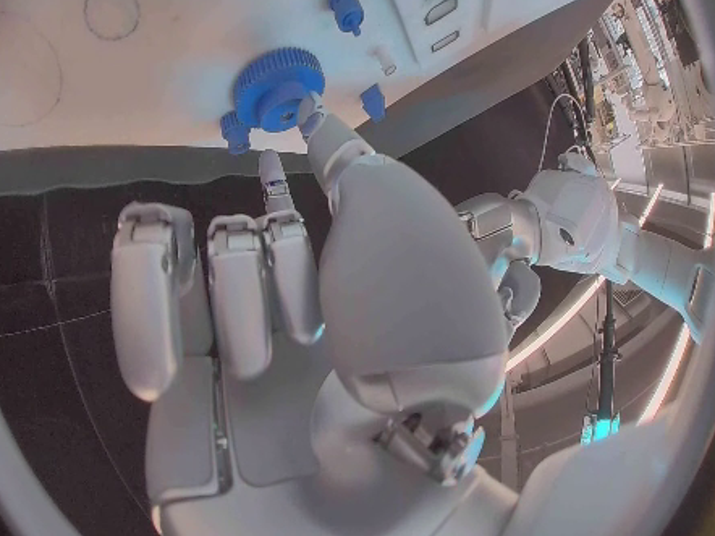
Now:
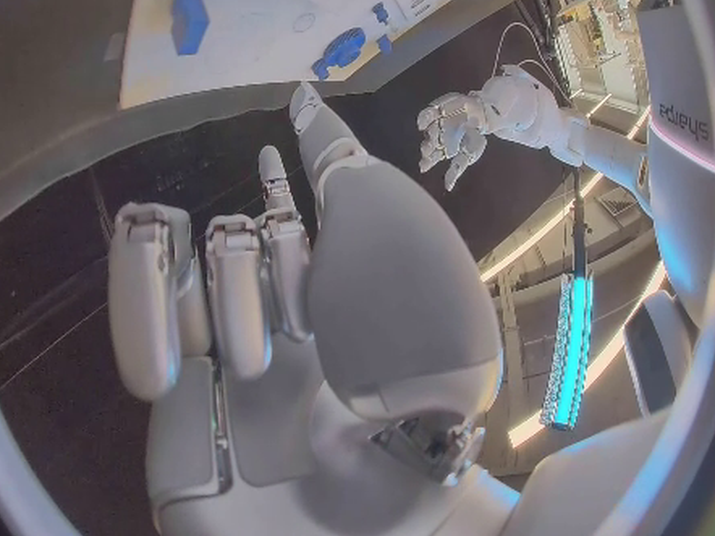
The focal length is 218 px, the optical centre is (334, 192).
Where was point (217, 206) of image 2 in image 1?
hidden
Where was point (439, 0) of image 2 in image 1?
[473, 30]
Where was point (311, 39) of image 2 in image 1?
[168, 62]
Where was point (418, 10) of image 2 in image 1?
[436, 37]
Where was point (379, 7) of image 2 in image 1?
out of view
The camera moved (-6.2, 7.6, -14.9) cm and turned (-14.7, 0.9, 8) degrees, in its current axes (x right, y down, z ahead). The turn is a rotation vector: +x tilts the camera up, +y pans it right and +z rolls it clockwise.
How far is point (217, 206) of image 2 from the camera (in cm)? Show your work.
In image 1: hidden, so can't triangulate
Depth ≈ 67.9 cm
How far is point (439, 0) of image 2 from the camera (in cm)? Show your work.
In image 1: (473, 30)
Lens distortion: too large to triangulate
Depth ≈ 25.7 cm
